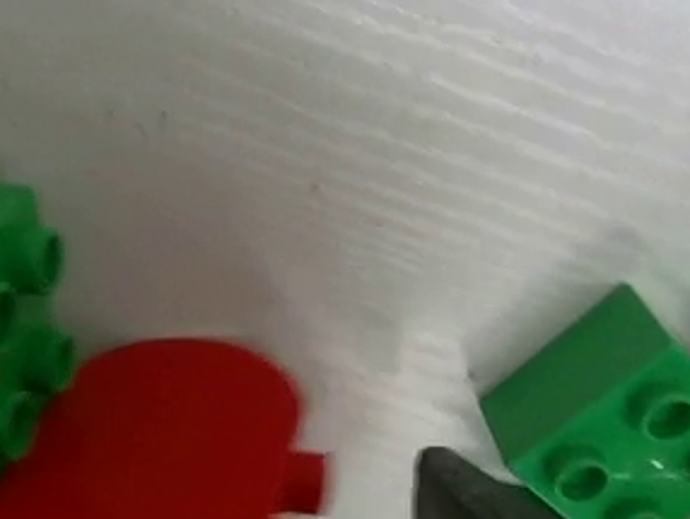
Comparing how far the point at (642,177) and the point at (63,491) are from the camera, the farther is the point at (642,177).
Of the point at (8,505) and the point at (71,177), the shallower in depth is the point at (8,505).
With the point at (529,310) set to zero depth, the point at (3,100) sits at -2.8 cm.
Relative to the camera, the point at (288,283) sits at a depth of 15.2 cm.
